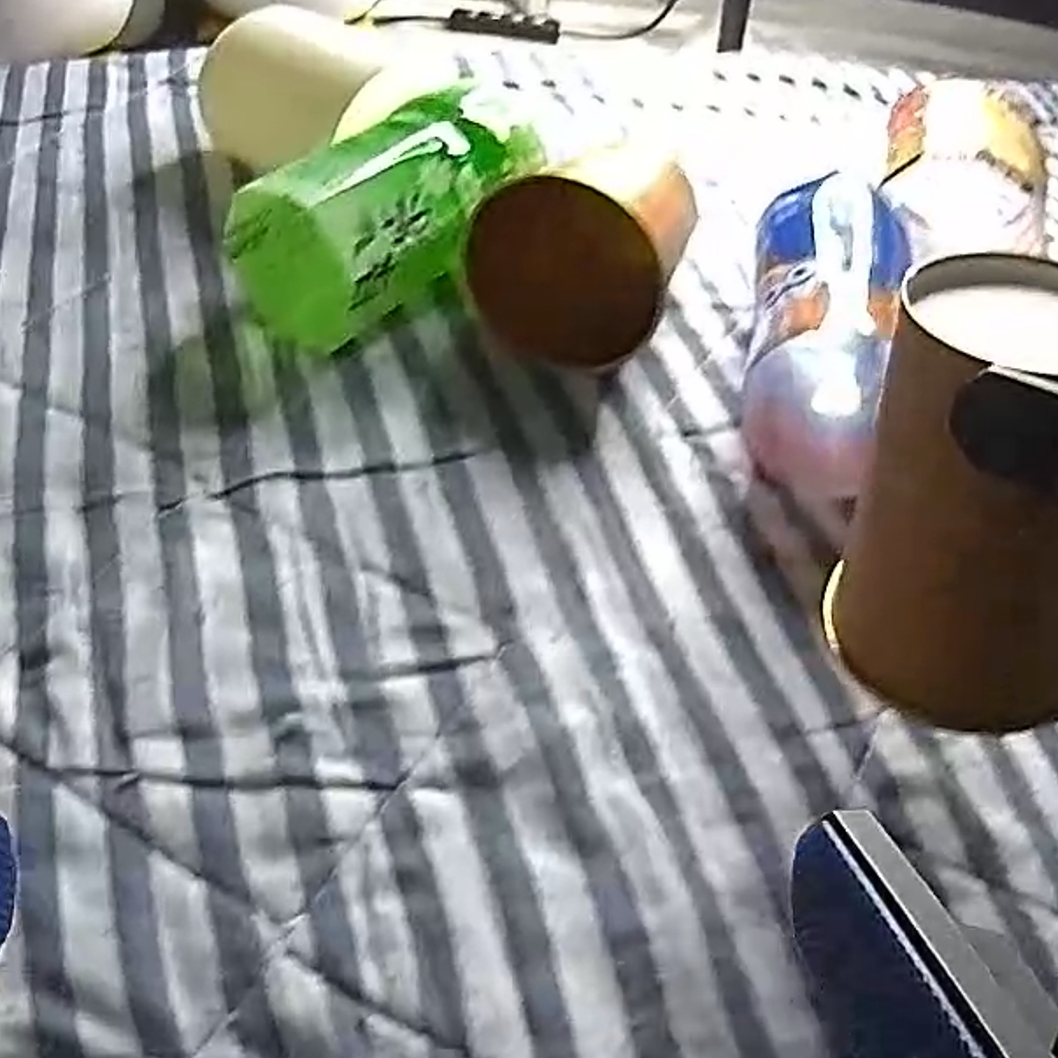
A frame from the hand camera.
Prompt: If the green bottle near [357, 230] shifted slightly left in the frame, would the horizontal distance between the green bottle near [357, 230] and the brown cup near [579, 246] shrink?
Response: no

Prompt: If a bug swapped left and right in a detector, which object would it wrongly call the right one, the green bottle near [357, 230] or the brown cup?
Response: the green bottle

